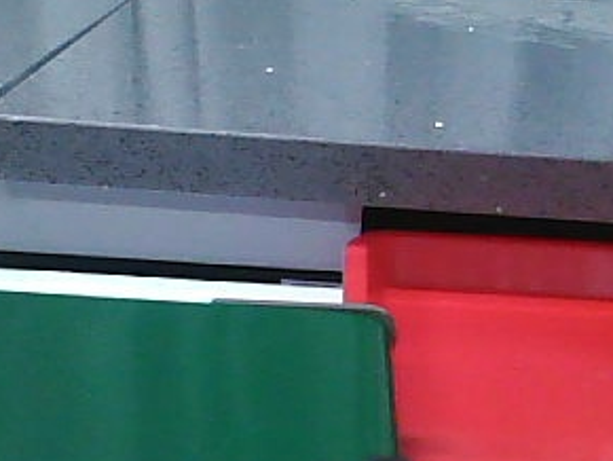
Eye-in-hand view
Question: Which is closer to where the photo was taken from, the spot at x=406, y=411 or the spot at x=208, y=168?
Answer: spot at x=406, y=411

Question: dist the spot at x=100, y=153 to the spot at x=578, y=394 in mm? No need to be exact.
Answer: 296

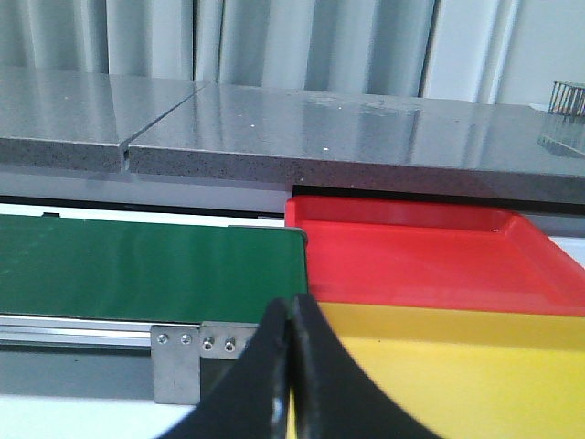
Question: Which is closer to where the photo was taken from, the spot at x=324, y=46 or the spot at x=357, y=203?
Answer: spot at x=357, y=203

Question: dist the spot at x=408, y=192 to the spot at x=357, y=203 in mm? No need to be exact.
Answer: 73

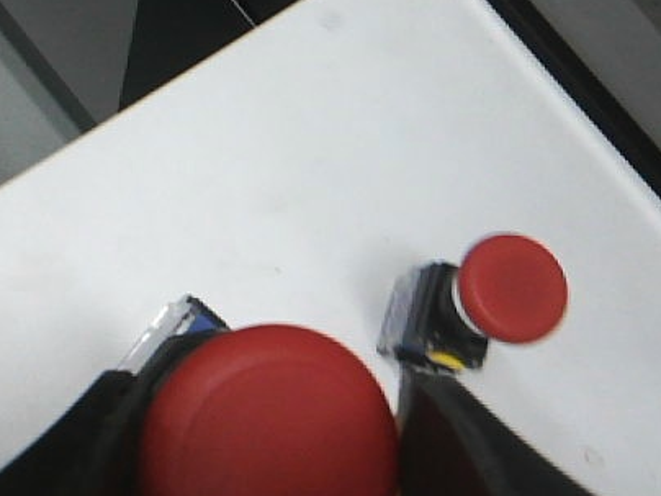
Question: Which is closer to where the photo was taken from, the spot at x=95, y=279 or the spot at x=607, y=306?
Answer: spot at x=95, y=279

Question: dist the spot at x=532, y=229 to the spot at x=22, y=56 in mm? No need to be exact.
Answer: 895

